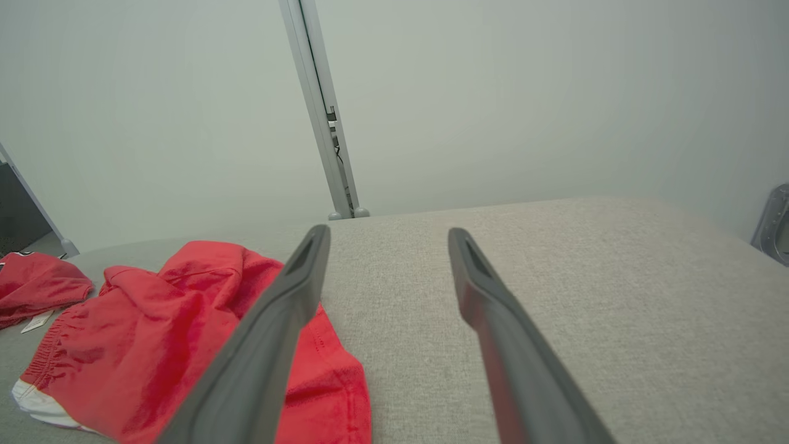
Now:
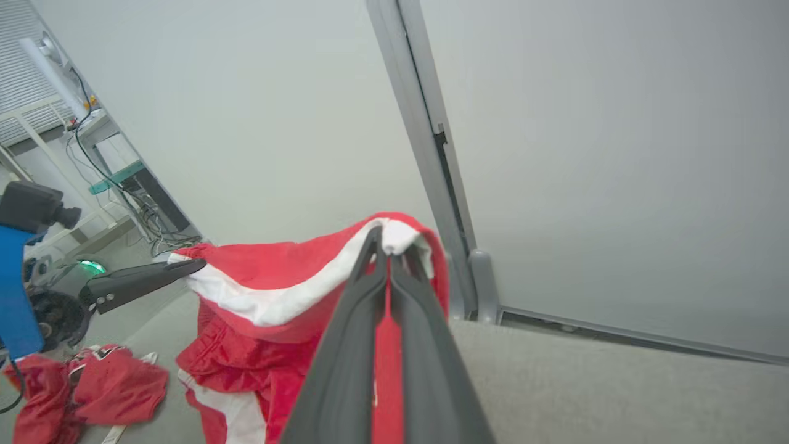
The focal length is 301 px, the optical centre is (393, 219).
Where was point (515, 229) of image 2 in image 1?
[385, 184]
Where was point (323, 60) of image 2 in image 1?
[243, 51]
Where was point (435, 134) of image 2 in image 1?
[328, 114]
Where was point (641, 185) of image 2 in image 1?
[450, 143]
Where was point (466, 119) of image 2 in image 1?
[349, 102]
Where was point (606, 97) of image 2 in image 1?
[426, 89]
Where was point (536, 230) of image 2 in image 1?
[398, 183]
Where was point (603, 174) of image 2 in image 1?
[430, 137]
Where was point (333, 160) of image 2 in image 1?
[242, 134]
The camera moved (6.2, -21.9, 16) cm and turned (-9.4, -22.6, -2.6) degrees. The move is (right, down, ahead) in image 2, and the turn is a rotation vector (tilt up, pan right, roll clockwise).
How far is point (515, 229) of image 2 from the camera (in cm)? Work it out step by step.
In image 1: (385, 184)
Lens distortion: small
Corrected for the turn = (385, 184) rotated by (9.4, 22.6, 2.6) degrees = (514, 130)
Shift in y = 130 - 229 = -99 px
Pixels from centre = 130 - 219 = -89 px
Depth = (focal length · move down - pixels from centre · move ahead) / shift = (301 · (-21.9) - (-89) · 16) / (-99) = (-6591.9 - (-1424)) / (-99) = -5167.9 / (-99) = 52.2 cm
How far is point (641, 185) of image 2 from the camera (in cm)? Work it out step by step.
In image 1: (450, 143)
Lens distortion: small
Corrected for the turn = (450, 143) rotated by (9.4, 22.6, 2.6) degrees = (606, 74)
Shift in y = 74 - 185 = -111 px
Pixels from centre = 74 - 219 = -145 px
Depth = (focal length · move down - pixels from centre · move ahead) / shift = (301 · (-21.9) - (-145) · 16) / (-111) = (-6591.9 - (-2320)) / (-111) = -4271.9 / (-111) = 38.5 cm
